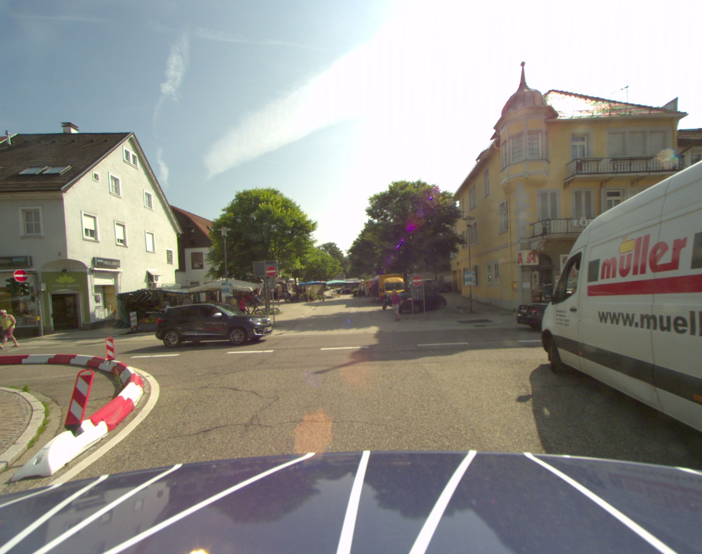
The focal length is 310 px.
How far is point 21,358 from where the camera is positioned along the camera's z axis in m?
12.4

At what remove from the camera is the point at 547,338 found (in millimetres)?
5708

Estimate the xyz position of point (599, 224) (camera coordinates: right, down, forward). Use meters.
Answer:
(3.30, -0.69, 4.02)

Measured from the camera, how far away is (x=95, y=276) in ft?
64.2

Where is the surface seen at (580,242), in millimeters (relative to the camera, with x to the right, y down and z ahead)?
(3437, -505, 4536)

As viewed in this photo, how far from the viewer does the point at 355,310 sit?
2525 cm

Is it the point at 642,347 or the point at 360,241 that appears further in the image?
the point at 360,241

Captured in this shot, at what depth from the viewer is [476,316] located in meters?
16.8

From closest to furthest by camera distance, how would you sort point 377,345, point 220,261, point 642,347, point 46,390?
point 642,347, point 46,390, point 377,345, point 220,261

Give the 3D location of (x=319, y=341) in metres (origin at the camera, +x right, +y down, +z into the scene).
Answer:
(-1.17, 2.53, 12.08)

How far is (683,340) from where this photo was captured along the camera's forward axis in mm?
2344

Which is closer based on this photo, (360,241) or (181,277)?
(181,277)

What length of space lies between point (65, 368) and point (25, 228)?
42.5 feet

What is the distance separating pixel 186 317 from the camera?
12368 millimetres

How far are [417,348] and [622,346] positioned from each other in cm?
603

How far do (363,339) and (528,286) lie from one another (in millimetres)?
10566

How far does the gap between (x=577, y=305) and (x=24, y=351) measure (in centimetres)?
2003

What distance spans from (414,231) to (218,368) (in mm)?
16336

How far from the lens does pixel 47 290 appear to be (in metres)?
17.6

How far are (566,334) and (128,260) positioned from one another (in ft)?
84.3

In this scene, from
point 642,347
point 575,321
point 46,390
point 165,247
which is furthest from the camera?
point 165,247

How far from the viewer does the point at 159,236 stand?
86.7 feet

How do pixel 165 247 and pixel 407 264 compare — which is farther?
pixel 165 247
